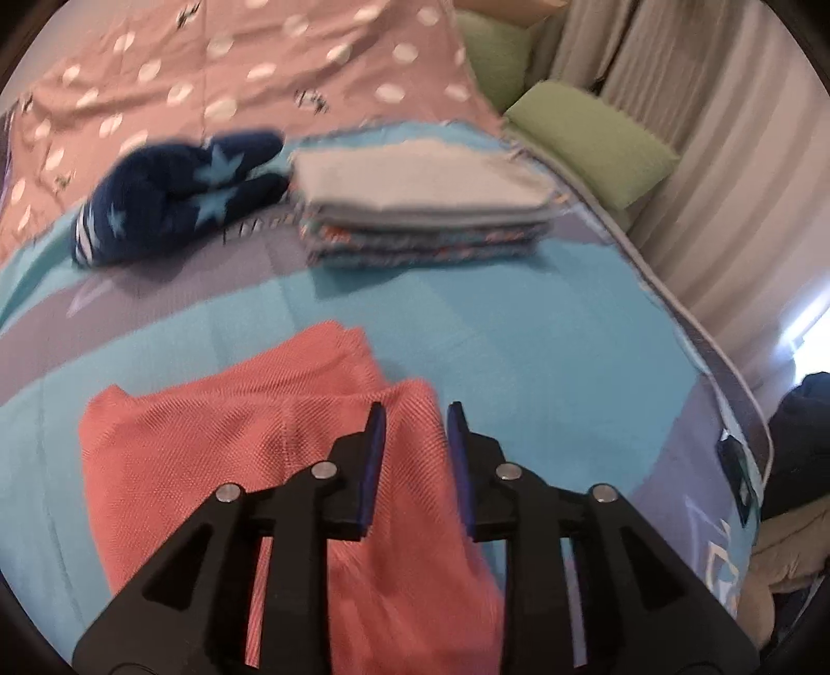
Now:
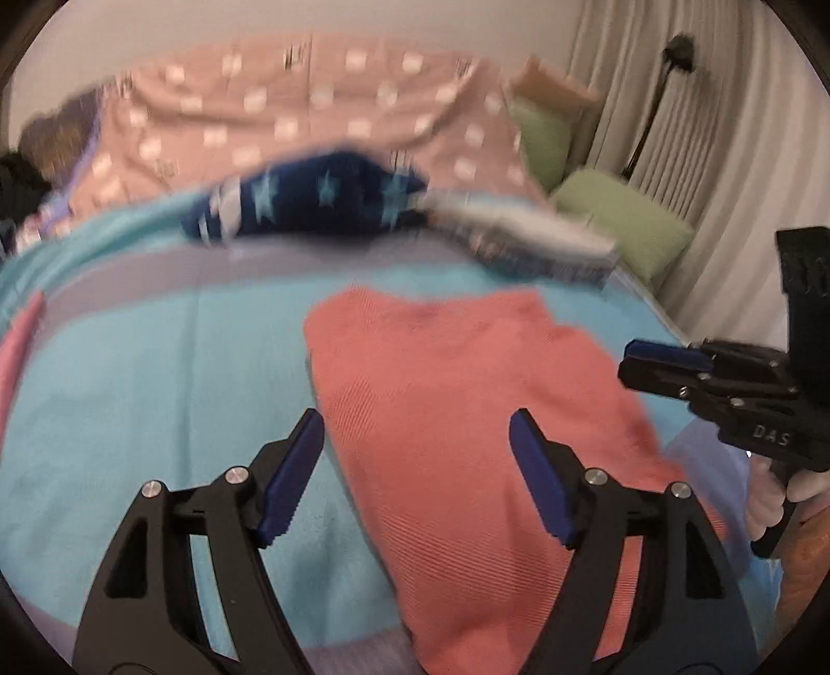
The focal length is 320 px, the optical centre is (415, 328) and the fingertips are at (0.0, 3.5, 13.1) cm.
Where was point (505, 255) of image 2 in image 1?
[343, 247]
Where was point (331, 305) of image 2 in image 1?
[91, 410]
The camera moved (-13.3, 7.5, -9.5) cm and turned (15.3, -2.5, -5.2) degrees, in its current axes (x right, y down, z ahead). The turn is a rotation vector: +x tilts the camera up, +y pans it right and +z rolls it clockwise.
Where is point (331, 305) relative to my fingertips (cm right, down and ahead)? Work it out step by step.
Same point in image 1: (91, 410)
Lens distortion: too large to triangulate
Depth by eye ≈ 20.9 cm
Right of the camera ≈ -5.7 cm
Down from the camera ≈ -1.5 cm
Offset = (right, down, depth) − fingertips = (-5.7, -1.5, 20.9) − (0.0, 3.5, 13.1) = (-5.7, -5.0, 7.8) cm
Would the fingertips close on that exact spot? no
